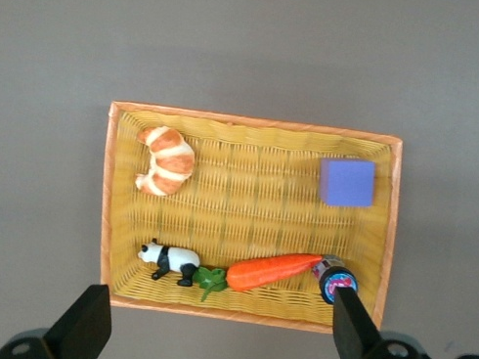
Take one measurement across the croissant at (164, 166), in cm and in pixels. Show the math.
Real size: about 9.6 cm
Edges: (163, 195), (167, 127)
Size in pixels = sqrt((167 - 163)^2 + (195 - 127)^2) = 68 px
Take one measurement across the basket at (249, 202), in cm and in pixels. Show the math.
Real size: about 39.7 cm
Edges: (103, 201), (393, 238)
Size in pixels = sqrt((393 - 103)^2 + (238 - 201)^2) = 292 px
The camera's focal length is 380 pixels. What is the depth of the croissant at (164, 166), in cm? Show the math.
Distance = focal length * real size / size in pixels = 380 * 9.6 / 68 = 53.6 cm
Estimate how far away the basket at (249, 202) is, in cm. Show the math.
Distance = focal length * real size / size in pixels = 380 * 39.7 / 292 = 51.7 cm
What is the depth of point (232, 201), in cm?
57.3
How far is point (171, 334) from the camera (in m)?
0.60
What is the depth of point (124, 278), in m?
0.55
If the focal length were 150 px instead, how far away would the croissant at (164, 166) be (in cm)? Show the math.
Distance = focal length * real size / size in pixels = 150 * 9.6 / 68 = 21.2 cm
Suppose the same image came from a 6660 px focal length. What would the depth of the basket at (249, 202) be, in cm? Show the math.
Distance = focal length * real size / size in pixels = 6660 * 39.7 / 292 = 905.5 cm
